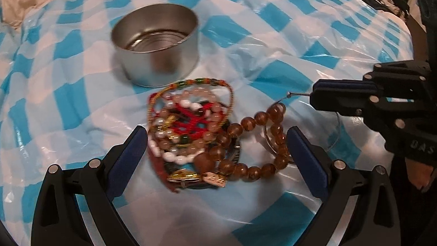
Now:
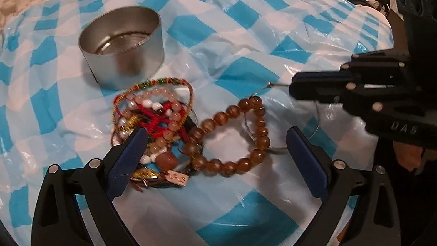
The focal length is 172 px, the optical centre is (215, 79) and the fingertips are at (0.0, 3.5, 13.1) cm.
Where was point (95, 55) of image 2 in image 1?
[129, 51]
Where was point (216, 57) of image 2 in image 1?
[251, 58]
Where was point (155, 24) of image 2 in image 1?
[192, 22]
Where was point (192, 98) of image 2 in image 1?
[232, 100]
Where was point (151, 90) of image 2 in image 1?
[189, 90]
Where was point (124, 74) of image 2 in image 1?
[158, 72]
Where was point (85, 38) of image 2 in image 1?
[117, 33]
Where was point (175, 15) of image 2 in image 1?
[209, 15]
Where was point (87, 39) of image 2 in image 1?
[119, 35]
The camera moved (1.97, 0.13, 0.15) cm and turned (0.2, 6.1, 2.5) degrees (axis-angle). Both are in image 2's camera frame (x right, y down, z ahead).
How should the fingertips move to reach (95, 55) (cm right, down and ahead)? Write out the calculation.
Match in image 1: (129, 51)
Lens distortion: too large to triangulate
Depth ≈ 12.7 cm
Right of the camera ≈ -10.9 cm
Down from the camera ≈ -2.2 cm
Offset = (right, down, depth) - fingertips = (-10.9, -2.2, 12.7) - (0.0, 3.5, 13.1) = (-10.9, -5.7, -0.4) cm
Between the fingers? no
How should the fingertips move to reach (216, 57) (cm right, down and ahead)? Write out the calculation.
Match in image 1: (251, 58)
Lens distortion: too large to triangulate
Depth ≈ 20.2 cm
Right of the camera = (x - centre x) * depth / focal length = (216 - 215) * 20.2 / 172 = 0.1 cm
Down from the camera = (y - centre y) * depth / focal length = (57 - 79) * 20.2 / 172 = -2.6 cm
Offset = (right, down, depth) - fingertips = (0.1, -2.6, 20.2) - (0.0, 3.5, 13.1) = (0.1, -6.1, 7.1) cm
Between the fingers? no
